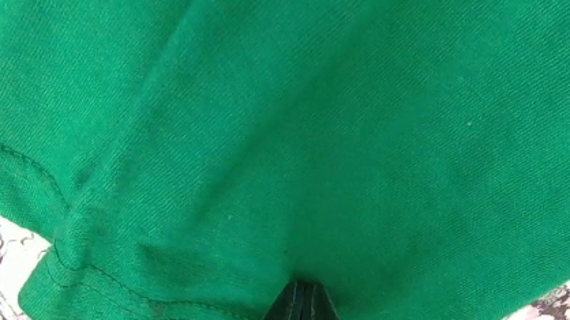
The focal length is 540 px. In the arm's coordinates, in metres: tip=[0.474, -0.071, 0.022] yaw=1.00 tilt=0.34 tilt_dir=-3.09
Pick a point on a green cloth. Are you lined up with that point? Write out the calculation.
Green cloth: pixel (420, 105)
Spot straight below the gripper: (305, 295)
Offset right in the image ≈ 0.027 m
Offset up in the image ≈ 0.059 m
Image right, in the arm's axes = (cos(yaw), sin(yaw)) = (cos(1.00), sin(1.00)) = (0.540, 0.841)
Image up, in the arm's axes = (-sin(yaw), cos(yaw)) = (-0.841, 0.540)
Move = offset right × image right + offset up × image up = 0.027 × (0.540, 0.841) + 0.059 × (-0.841, 0.540) = (-0.035, 0.055) m
New position = tip + move = (0.474, -0.071) + (-0.035, 0.055) = (0.439, -0.016) m
Length of the move = √((-0.035)² + 0.055²) = 0.065 m
Lined up (within 0.02 m)? 0.065 ≥ 0.02, so no
